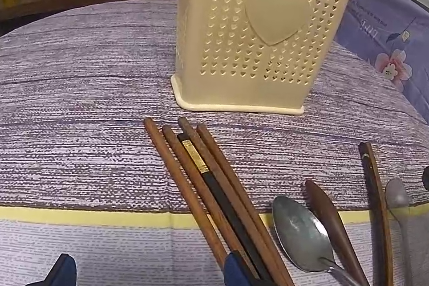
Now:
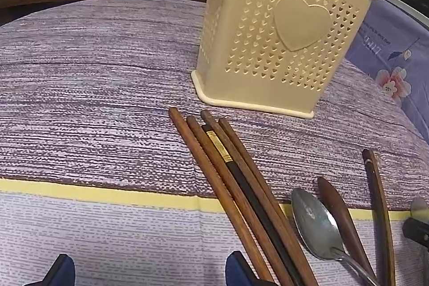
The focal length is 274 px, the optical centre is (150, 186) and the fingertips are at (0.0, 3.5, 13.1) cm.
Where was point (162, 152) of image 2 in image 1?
[135, 167]
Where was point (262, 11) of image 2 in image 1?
[232, 6]
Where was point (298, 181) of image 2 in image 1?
[284, 186]
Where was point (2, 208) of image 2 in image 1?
out of view
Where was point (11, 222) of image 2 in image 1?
out of view
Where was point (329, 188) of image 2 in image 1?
[317, 191]
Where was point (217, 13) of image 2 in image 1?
[185, 14]
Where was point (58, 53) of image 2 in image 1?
[38, 70]
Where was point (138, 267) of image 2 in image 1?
out of view
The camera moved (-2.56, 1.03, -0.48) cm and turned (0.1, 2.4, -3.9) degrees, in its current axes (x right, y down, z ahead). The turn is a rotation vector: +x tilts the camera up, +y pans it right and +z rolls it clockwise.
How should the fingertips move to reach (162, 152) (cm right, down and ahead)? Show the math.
Match in image 1: (135, 167)
Lens distortion: small
With the camera's turn undone = (135, 167) rotated by (-0.1, -2.4, 3.9) degrees = (125, 166)
Disparity in x = 125 - 162 = -37 px
Pixels from centre = 125 - 150 = -25 px
Depth = (focal length * move right - pixels from centre * move ahead) / disparity = (274 * (-2.56) - (-25) * (-0.48)) / (-37) = (-701.44 - 12) / (-37) = -713.44 / (-37) = 19.3 cm
Right of the camera = (x - centre x) * depth / focal length = (162 - 150) * 19.3 / 274 = 0.8 cm
Down from the camera = (y - centre y) * depth / focal length = (152 - 186) * 19.3 / 274 = -2.4 cm
From the fingertips = (right, down, depth) - fingertips = (0.8, -2.4, 19.3) - (0.0, 3.5, 13.1) = (0.8, -5.9, 6.2) cm
Between the fingers? no
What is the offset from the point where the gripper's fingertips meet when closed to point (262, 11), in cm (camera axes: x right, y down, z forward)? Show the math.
Match in image 1: (232, 6)
Lens distortion: too large to triangulate
Depth: about 16.1 cm
Right of the camera: about 8.4 cm
Down from the camera: about -13.0 cm
From the fingertips = (right, down, depth) - fingertips = (8.4, -13.0, 16.1) - (0.0, 3.5, 13.1) = (8.4, -16.5, 3.0) cm
Between the fingers? no
